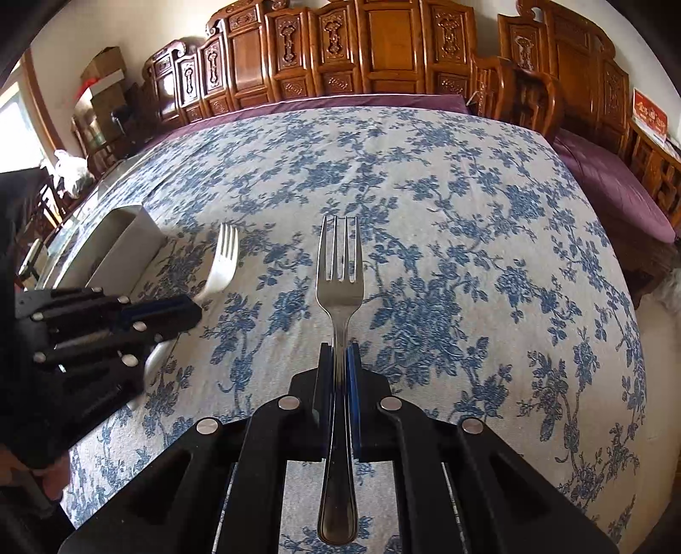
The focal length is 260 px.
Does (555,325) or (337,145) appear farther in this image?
(337,145)

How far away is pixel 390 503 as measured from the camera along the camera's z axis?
10.4 centimetres

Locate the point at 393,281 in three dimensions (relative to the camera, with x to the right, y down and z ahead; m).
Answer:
(0.039, -0.005, 0.188)

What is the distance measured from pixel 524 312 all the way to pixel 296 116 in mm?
522

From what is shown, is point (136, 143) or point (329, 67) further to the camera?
point (136, 143)

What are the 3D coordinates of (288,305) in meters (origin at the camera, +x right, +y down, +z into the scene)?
(-0.037, 0.013, 0.188)

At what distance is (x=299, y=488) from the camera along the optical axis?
115 millimetres

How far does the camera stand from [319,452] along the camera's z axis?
0.066 m

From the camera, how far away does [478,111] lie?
0.618 meters

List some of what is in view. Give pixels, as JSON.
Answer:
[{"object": "window", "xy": [17, 115]}]

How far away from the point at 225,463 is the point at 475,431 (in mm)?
76

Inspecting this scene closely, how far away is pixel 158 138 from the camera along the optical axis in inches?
46.55

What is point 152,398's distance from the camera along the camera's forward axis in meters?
0.155

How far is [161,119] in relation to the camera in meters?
1.221

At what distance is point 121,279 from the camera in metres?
0.210

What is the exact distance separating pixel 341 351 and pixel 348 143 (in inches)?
12.34

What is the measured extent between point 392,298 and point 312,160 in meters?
0.231

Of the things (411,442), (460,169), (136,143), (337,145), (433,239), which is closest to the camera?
(411,442)
